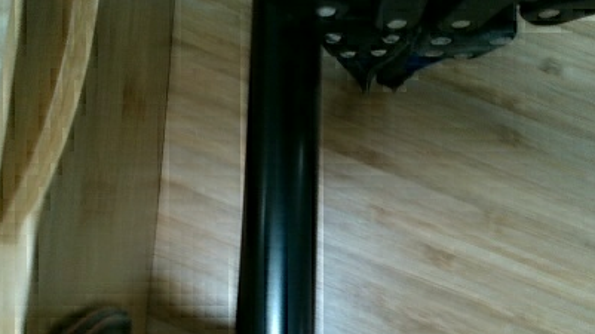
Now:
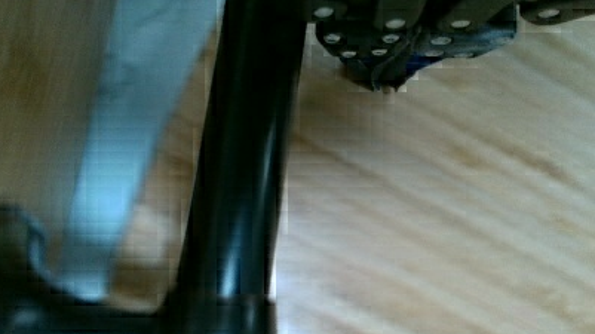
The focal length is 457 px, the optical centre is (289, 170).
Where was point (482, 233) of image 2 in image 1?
hidden
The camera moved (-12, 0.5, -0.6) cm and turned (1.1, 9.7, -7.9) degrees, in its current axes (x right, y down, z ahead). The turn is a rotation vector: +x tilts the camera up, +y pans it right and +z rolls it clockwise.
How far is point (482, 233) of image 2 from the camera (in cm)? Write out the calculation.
Match in image 1: hidden, so can't triangulate
Depth by eye ≈ 20.2 cm
